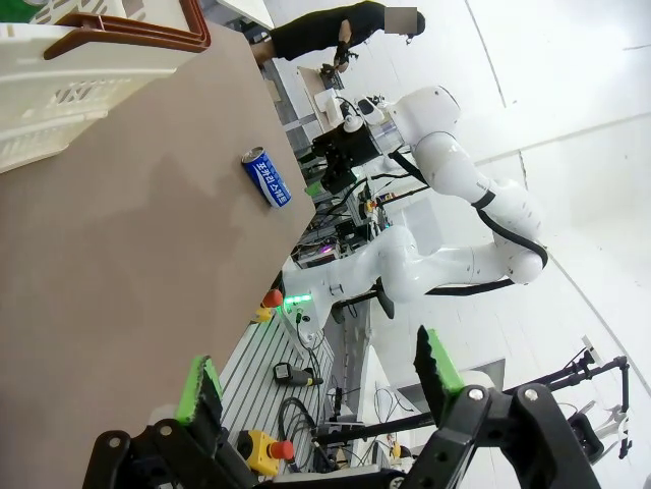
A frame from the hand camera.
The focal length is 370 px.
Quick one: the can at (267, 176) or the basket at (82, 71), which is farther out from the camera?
the can
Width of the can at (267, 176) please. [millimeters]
56 millimeters
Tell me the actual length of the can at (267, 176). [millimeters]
142 millimeters
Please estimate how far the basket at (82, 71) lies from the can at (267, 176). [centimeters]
58.6 centimeters
